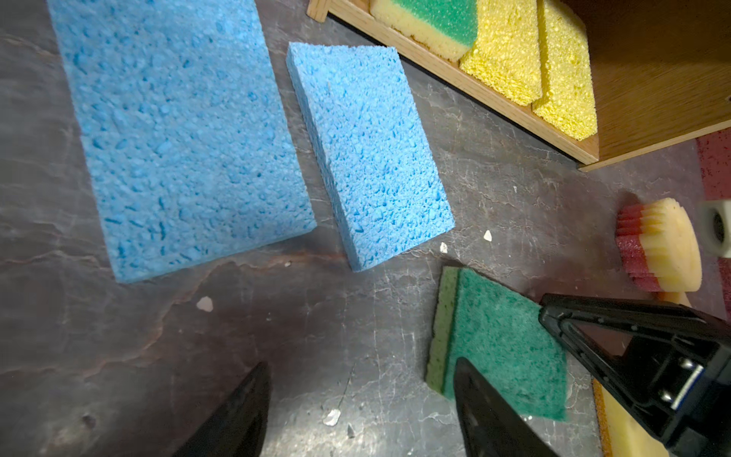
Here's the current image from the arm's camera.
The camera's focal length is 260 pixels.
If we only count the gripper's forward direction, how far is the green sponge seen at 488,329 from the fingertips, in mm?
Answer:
57 millimeters
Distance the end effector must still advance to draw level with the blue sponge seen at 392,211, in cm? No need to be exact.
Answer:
8 centimeters
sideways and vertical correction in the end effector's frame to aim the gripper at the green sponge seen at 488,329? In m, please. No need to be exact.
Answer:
right: 0.08 meters / down: 0.04 meters
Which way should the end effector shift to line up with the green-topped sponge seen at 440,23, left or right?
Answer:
right
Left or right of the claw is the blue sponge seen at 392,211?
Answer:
right
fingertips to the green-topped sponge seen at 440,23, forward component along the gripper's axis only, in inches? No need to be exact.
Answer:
5 inches
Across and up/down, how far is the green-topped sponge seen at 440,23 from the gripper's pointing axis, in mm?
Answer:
right: 52 millimeters / up: 123 millimeters
